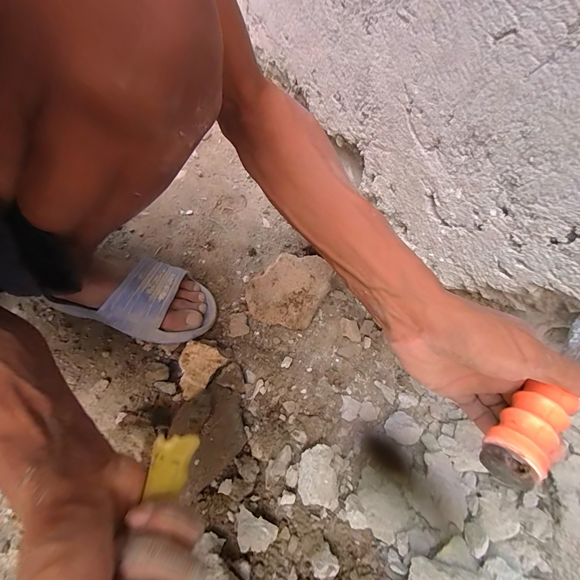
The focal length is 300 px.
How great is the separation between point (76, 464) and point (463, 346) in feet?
0.82

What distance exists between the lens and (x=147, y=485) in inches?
7.46

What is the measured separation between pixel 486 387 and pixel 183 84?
0.28m

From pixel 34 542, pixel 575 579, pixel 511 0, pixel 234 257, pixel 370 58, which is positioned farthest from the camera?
pixel 234 257

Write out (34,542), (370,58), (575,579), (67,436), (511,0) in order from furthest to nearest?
(370,58) → (575,579) → (511,0) → (67,436) → (34,542)

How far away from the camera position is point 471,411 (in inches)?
10.04

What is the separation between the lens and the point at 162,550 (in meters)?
0.16

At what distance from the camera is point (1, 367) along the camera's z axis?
0.761 feet

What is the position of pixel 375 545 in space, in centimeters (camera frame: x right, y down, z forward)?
(8.0, 23.7, 27.9)

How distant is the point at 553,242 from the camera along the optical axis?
0.25 m

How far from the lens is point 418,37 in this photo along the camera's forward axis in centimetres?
30.7

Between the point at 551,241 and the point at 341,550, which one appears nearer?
the point at 551,241

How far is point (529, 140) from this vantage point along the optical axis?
0.806ft

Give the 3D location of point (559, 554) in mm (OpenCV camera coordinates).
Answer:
(244, 239, 272)

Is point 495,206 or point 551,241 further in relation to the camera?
point 495,206

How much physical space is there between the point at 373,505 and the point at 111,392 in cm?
32.7

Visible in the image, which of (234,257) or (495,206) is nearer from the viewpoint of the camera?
(495,206)

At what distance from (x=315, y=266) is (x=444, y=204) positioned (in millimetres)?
172

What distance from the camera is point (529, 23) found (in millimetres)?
222

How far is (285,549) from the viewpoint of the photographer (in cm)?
28.7

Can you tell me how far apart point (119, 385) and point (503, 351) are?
0.41 meters

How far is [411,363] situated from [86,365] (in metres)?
0.40

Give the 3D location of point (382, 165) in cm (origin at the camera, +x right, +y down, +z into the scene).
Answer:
(12.8, -17.3, 41.9)
